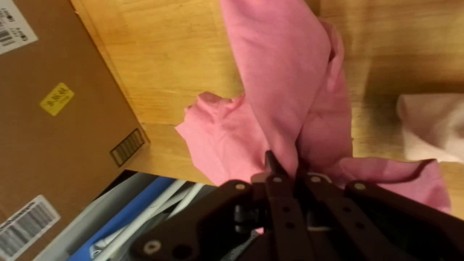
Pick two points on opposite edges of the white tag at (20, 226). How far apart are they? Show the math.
True size ≈ 4.8 cm
Edge pixels: (11, 216), (34, 241)
Apparent size = √((34 − 11)² + (241 − 216)²) = 34 px
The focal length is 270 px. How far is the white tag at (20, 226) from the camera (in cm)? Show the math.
Depth = focal length × true size / apparent size = 270 × 4.8 / 34 = 38.1 cm
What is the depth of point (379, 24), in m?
0.266
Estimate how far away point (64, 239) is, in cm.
104.1
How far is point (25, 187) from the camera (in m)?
0.355
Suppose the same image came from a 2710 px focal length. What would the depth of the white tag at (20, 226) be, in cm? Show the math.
Depth = focal length × true size / apparent size = 2710 × 4.8 / 34 = 382.6 cm
